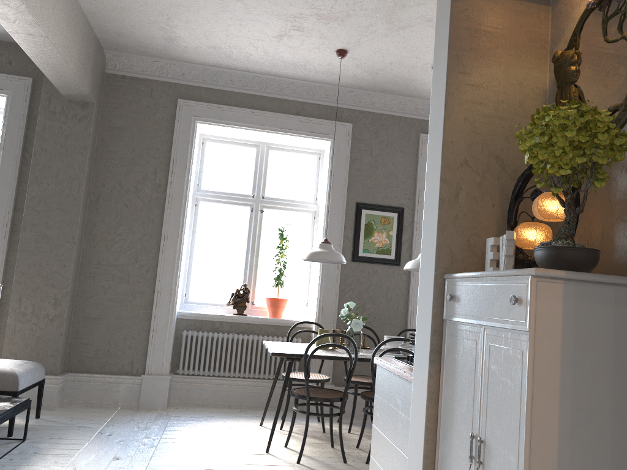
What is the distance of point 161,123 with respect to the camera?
5.31 metres

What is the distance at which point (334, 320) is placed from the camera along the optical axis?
5417 mm

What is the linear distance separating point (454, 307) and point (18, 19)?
334 cm

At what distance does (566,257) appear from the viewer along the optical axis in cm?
161

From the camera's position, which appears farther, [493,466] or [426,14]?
[426,14]

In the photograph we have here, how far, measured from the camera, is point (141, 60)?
524cm

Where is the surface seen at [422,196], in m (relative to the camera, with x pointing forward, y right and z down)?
(5.73, 0.91, -0.40)

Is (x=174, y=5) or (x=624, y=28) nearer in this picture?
(x=624, y=28)

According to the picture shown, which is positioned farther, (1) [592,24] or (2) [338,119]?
(2) [338,119]

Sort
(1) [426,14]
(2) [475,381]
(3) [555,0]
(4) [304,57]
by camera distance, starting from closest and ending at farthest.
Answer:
(2) [475,381] → (3) [555,0] → (1) [426,14] → (4) [304,57]

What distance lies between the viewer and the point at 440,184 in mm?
2183

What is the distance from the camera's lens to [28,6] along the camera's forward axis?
3.34 meters

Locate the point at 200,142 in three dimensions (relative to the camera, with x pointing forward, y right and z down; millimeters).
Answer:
(5730, -1441, -974)

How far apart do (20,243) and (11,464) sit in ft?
7.08

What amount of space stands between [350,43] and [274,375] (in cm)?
323

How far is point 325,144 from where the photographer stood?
5.74 meters

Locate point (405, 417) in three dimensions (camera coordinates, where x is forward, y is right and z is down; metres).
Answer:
(2.46, 0.31, 0.83)

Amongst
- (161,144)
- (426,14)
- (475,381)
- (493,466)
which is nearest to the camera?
(493,466)

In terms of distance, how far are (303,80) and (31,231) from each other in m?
2.89

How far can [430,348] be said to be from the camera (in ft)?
6.92

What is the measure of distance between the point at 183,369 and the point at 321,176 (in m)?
2.46

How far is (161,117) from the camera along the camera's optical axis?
5316 millimetres

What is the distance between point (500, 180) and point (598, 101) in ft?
1.52
